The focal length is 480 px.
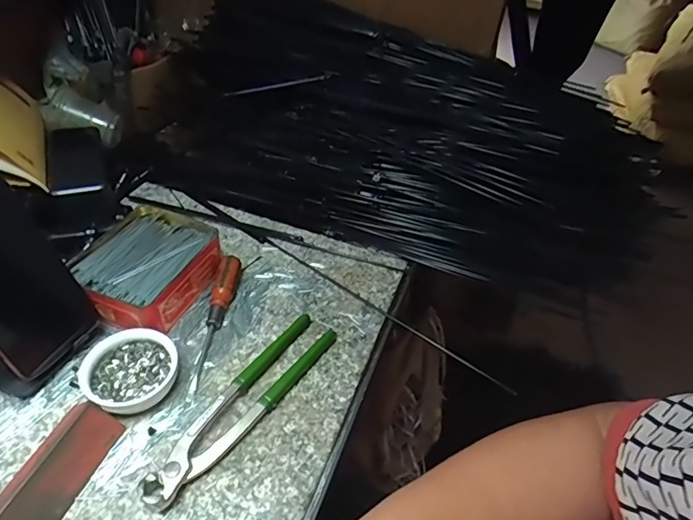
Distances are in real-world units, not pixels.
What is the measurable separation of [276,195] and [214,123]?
15.0 centimetres

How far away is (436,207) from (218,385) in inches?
12.52

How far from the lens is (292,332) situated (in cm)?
45.7

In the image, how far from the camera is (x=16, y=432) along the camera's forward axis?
0.37 metres

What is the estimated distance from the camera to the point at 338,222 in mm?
583

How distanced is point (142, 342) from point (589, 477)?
36.4cm

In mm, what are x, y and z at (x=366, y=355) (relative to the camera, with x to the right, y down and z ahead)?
(19, 89, 450)

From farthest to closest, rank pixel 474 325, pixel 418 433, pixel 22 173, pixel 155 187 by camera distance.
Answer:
pixel 474 325, pixel 418 433, pixel 155 187, pixel 22 173

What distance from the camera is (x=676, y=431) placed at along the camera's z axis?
0.931 ft

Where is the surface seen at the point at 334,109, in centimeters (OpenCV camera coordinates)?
(-1.6, -19.7, 62.4)

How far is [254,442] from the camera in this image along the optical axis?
38.0cm

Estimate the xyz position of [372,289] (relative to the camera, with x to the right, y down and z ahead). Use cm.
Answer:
(2.8, 3.1, 51.4)

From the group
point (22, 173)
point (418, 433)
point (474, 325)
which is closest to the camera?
point (22, 173)

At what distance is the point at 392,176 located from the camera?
588mm

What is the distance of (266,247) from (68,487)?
29.3 cm

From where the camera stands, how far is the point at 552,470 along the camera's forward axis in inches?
12.95

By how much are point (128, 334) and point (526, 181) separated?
433mm

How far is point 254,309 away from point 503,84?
16.60 inches

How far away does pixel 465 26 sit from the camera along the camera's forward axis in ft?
2.28

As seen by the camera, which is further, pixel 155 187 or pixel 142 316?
pixel 155 187

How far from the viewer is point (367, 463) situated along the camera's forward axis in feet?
3.03

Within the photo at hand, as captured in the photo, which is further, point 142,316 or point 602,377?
point 602,377

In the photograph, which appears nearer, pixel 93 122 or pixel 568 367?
pixel 93 122
